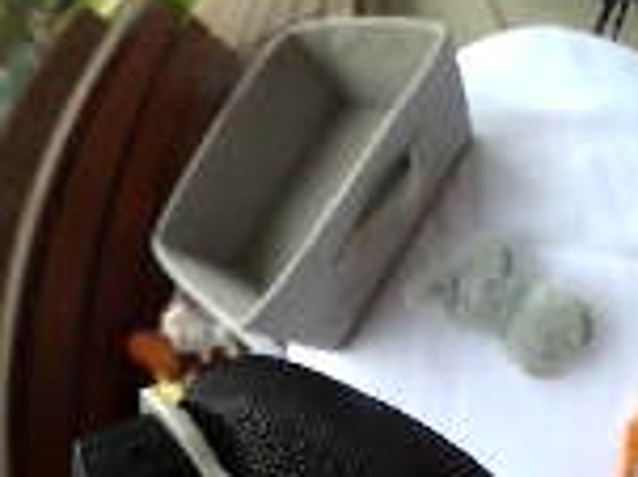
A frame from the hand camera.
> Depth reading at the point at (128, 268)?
About 888 millimetres
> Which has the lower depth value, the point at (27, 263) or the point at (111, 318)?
The point at (27, 263)
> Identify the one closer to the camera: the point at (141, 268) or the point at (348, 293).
The point at (348, 293)
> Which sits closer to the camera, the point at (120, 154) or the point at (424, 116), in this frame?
The point at (424, 116)
